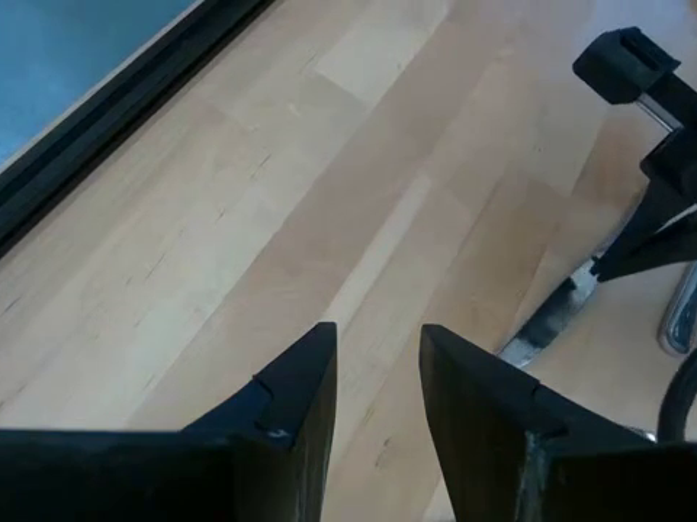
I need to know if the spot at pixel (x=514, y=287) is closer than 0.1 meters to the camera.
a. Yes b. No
b.
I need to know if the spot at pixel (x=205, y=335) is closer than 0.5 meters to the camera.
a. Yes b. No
a.
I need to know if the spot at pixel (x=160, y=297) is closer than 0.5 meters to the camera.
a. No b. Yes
b.
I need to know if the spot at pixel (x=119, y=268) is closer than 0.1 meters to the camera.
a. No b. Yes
a.
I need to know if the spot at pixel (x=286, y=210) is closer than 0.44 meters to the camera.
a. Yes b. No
a.
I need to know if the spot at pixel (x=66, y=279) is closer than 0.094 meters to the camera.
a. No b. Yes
a.
